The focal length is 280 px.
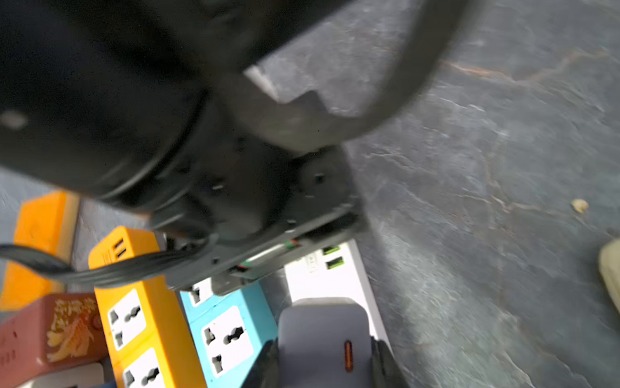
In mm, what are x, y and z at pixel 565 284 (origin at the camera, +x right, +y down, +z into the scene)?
(156, 51, 162)

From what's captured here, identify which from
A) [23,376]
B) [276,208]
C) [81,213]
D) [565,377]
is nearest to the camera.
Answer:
[276,208]

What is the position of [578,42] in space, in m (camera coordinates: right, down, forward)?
(0.195, -0.102, 0.198)

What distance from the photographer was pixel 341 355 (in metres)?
0.082

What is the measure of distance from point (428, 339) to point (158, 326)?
7.91 inches

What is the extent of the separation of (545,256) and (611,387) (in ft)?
0.228

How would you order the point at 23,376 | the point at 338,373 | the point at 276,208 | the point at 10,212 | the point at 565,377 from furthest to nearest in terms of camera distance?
the point at 10,212, the point at 23,376, the point at 565,377, the point at 276,208, the point at 338,373

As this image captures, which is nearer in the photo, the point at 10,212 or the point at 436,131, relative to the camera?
the point at 436,131

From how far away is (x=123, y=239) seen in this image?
25.6 cm

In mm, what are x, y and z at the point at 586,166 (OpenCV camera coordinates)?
(181, -16, 175)

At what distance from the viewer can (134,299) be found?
23.1 centimetres

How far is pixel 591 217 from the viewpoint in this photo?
167 millimetres

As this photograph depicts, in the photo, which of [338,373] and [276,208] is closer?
[338,373]

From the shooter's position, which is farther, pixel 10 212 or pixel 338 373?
pixel 10 212

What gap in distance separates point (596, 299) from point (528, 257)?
0.039m

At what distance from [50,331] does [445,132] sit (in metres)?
0.346

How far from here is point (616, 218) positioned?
0.163m

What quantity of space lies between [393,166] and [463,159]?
50mm

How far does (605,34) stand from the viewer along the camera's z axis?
0.193 metres

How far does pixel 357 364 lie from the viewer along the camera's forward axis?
0.081 metres

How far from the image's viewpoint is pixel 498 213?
0.607 feet

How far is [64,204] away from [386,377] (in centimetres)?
39.3

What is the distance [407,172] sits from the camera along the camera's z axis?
0.214 meters
